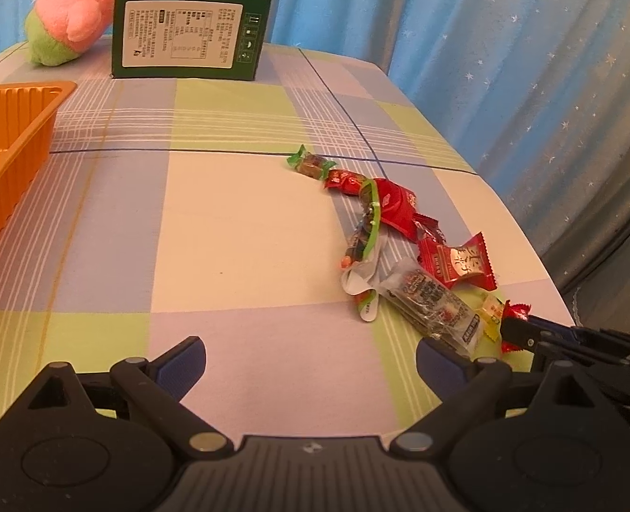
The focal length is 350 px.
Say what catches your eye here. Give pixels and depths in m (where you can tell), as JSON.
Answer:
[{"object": "green box", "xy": [189, 34], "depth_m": 0.371}, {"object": "clear printed packet", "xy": [432, 306]}, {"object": "big red packet", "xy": [456, 259], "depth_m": 0.267}, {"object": "pink plush", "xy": [68, 18], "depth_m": 0.317}]

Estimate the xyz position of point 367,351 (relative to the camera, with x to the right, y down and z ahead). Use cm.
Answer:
(3.5, 6.4, 22.9)

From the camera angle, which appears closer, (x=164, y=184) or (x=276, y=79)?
(x=164, y=184)

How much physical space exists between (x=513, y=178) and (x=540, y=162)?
10.8 centimetres

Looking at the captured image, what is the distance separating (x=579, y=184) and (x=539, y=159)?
152 millimetres

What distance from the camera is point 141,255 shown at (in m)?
0.229

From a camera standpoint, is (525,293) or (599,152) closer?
(525,293)

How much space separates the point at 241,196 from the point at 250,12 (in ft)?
0.903

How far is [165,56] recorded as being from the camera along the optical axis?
38.2 centimetres

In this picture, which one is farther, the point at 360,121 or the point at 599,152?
the point at 599,152

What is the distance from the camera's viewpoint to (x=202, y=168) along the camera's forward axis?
0.304 meters

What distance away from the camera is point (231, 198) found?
0.289m

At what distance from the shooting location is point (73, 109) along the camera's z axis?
1.027ft

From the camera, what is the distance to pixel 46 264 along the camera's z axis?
0.198 metres

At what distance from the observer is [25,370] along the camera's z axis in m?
0.149

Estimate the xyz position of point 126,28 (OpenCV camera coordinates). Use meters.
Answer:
(-0.240, -0.290, 0.333)

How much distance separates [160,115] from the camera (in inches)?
13.48
